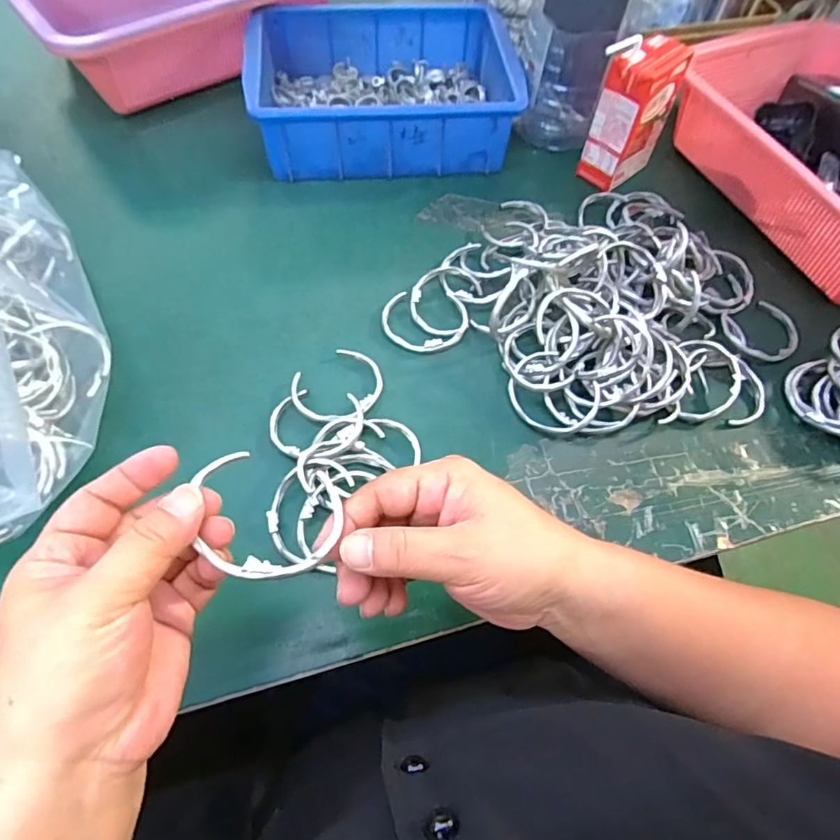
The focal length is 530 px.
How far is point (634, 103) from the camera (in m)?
0.457
